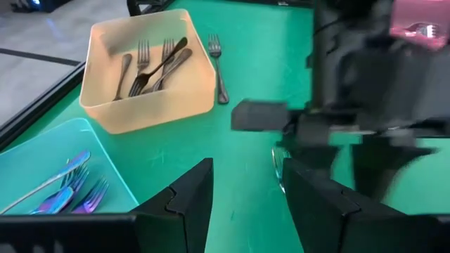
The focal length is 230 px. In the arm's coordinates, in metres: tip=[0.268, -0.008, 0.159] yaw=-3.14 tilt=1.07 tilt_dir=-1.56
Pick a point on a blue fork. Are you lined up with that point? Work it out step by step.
Blue fork: at (86, 206)
Where the gripper would land if lowered straight down: below the image
Gap right in the image ≈ -0.173 m
Gap up in the image ≈ 0.045 m
Image right, in the arm's axes = (cos(yaw), sin(yaw)) = (cos(-3.14), sin(-3.14)) = (-1.000, -0.002)
Image up, in the arm's axes = (-sin(yaw), cos(yaw)) = (0.002, -1.000)
Move = gap right · image right + gap up · image up = -0.173 · (-1.000, -0.002) + 0.045 · (0.002, -1.000) = (0.173, -0.045) m
Goal = tip + move = (0.268, -0.008) + (0.173, -0.045) = (0.441, -0.053) m
Distance to move = √(0.173² + (-0.045)²) = 0.179 m
Lined up (within 0.02 m)? 0.179 ≥ 0.02, so no
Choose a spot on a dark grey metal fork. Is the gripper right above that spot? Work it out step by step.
Dark grey metal fork: at (214, 48)
Where the gripper would land if lowered straight down: below the image
Gap right in the image ≈ -0.038 m
Gap up in the image ≈ 0.382 m
Image right, in the arm's axes = (cos(yaw), sin(yaw)) = (cos(-3.14), sin(-3.14)) = (-1.000, -0.002)
Image up, in the arm's axes = (-sin(yaw), cos(yaw)) = (0.002, -1.000)
Move = gap right · image right + gap up · image up = -0.038 · (-1.000, -0.002) + 0.382 · (0.002, -1.000) = (0.039, -0.382) m
Goal = tip + move = (0.268, -0.008) + (0.039, -0.382) = (0.307, -0.390) m
Distance to move = √(0.039² + (-0.382)²) = 0.384 m
Lined up (within 0.02 m)? 0.384 ≥ 0.02, so no
